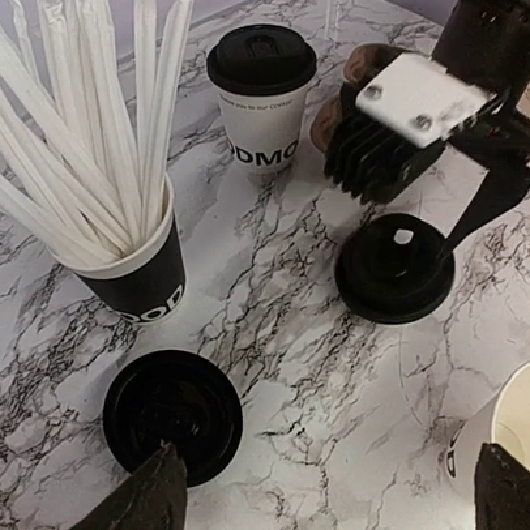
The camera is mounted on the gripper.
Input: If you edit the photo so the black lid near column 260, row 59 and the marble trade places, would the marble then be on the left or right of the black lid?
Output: right
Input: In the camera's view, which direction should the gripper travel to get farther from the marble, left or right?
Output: right
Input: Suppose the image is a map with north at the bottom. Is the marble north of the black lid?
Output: yes
